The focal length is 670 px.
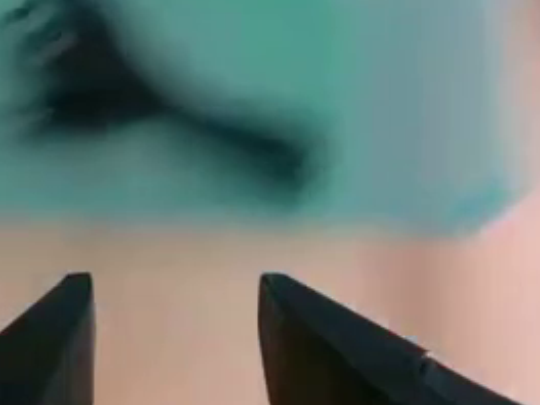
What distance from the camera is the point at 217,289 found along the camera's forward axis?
8.93 inches

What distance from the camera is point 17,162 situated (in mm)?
200

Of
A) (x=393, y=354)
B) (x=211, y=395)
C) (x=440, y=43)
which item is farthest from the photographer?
(x=440, y=43)

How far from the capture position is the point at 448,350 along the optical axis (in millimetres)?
267

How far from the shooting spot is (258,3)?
0.806 feet

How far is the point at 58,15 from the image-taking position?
8.31 inches

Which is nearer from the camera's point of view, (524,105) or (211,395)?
(211,395)

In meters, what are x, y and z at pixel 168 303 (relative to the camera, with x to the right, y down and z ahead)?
(-0.034, 0.034, 0.218)

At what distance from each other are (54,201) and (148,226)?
3.2 centimetres

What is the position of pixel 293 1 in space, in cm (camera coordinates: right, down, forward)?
(0.8, -7.5, 25.3)

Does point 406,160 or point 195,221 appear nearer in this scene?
point 195,221

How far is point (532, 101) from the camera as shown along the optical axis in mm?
299

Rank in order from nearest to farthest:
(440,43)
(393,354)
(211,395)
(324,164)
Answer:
1. (393,354)
2. (211,395)
3. (324,164)
4. (440,43)

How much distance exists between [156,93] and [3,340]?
0.159 meters

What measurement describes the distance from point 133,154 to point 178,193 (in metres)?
0.020

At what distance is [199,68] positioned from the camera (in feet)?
0.761

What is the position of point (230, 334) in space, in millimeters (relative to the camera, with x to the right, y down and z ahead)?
(-14, 44, 227)

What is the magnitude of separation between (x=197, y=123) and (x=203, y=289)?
5.7 centimetres

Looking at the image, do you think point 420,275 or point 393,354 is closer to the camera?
point 393,354

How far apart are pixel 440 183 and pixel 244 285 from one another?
0.091 metres

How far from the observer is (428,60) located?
278 millimetres

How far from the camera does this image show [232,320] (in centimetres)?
22.8

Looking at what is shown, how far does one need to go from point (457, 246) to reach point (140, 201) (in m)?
0.127
